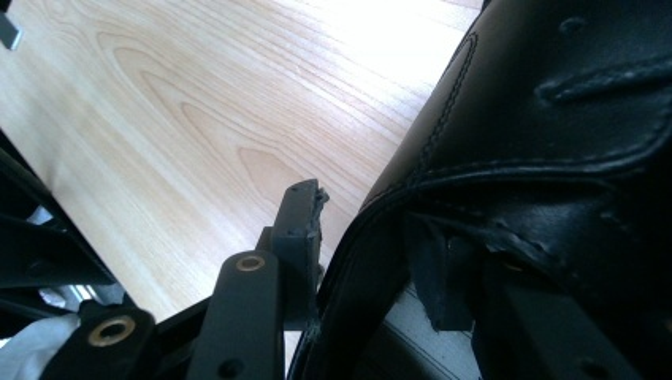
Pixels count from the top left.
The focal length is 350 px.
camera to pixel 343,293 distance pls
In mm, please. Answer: 88 millimetres
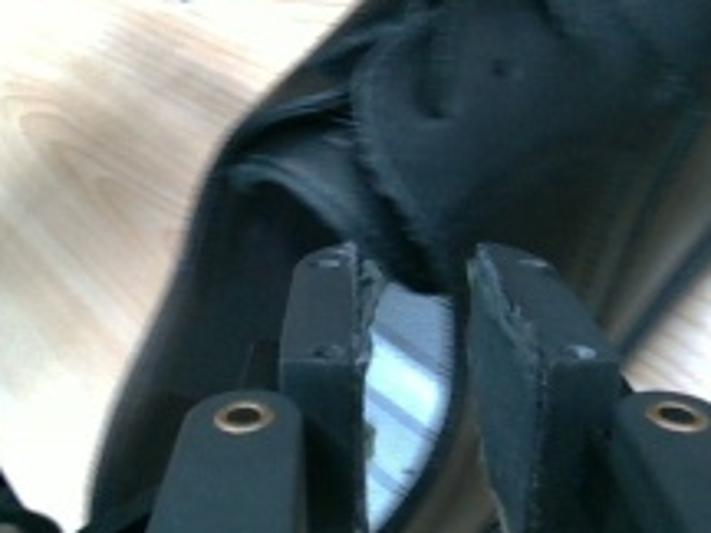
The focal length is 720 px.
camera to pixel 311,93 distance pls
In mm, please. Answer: 142 millimetres
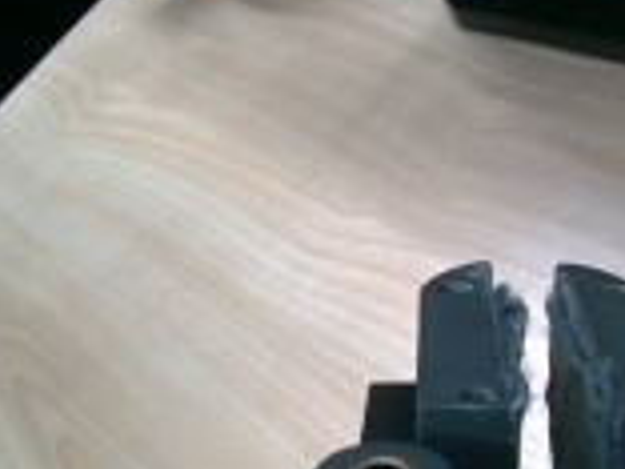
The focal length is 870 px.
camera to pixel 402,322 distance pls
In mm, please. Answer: 272 millimetres
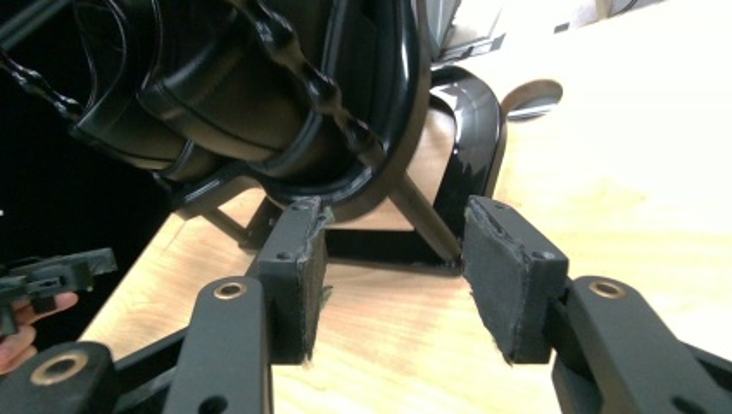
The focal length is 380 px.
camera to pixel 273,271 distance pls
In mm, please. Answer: 72 millimetres
